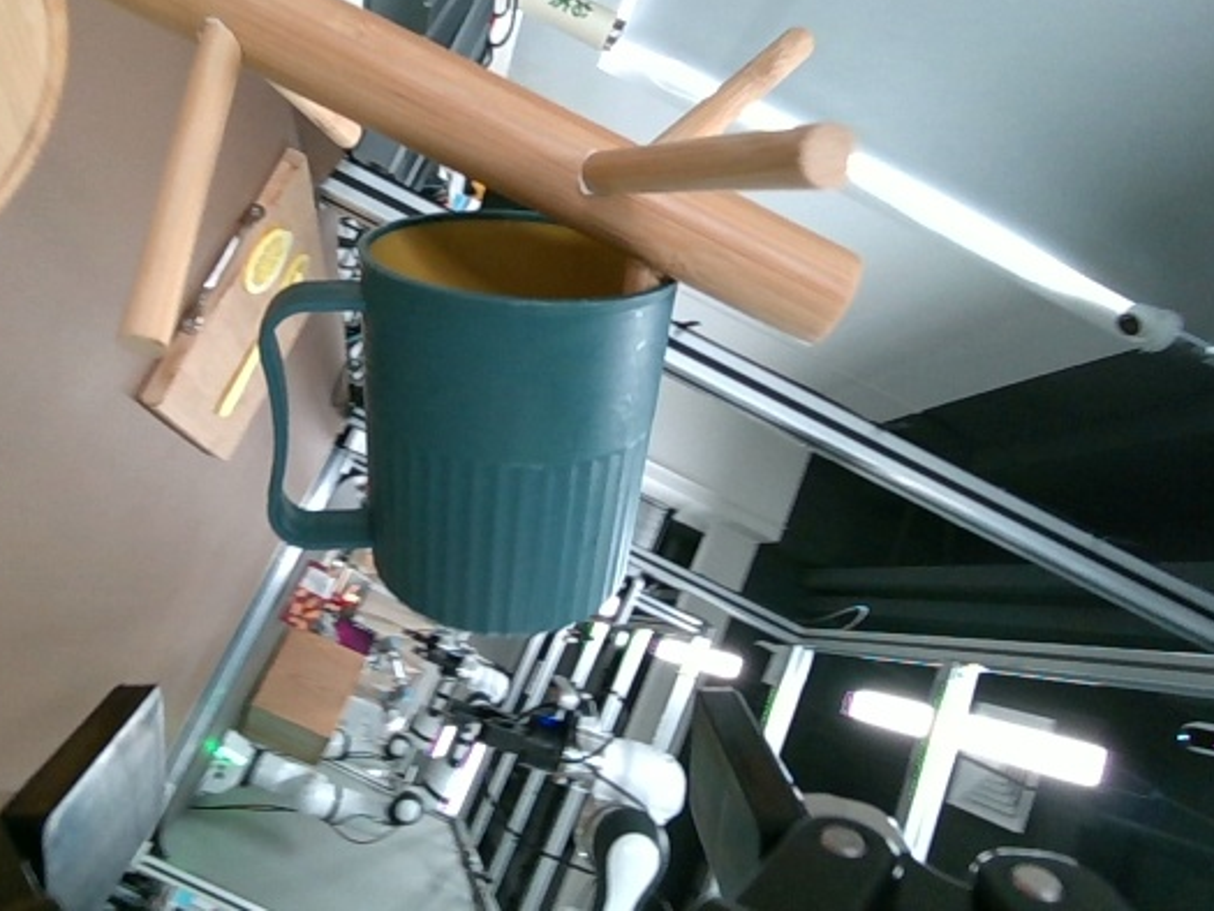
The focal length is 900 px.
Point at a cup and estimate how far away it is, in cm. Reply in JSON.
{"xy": [512, 357], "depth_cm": 19.4}
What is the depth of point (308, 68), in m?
0.20
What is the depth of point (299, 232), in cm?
82.4
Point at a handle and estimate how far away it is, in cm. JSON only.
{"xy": [301, 528], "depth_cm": 25.8}
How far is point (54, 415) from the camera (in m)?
0.55
